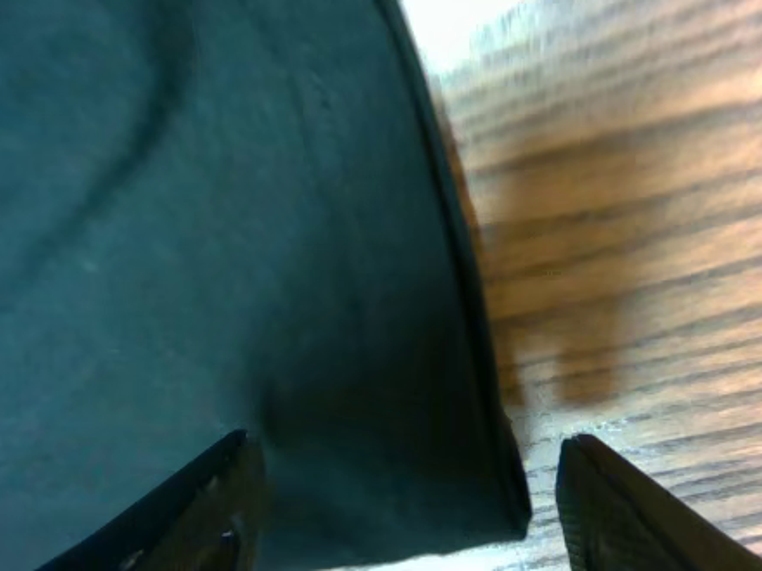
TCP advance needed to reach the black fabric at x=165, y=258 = 1.1 in
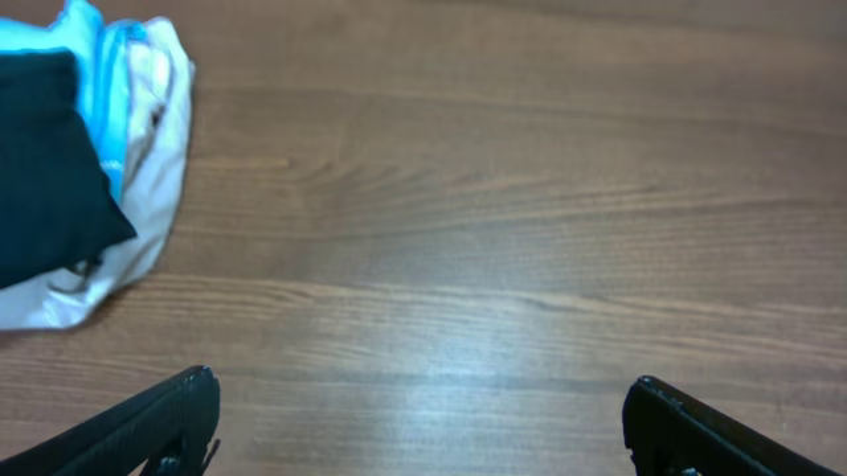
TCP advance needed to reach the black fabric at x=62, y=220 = 6.4 in
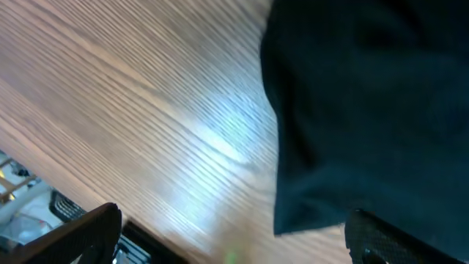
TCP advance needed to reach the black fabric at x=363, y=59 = 2.4 in
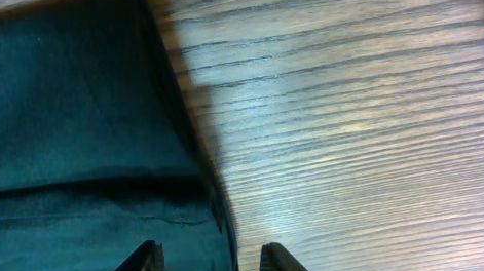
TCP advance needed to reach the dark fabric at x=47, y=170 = 2.2 in
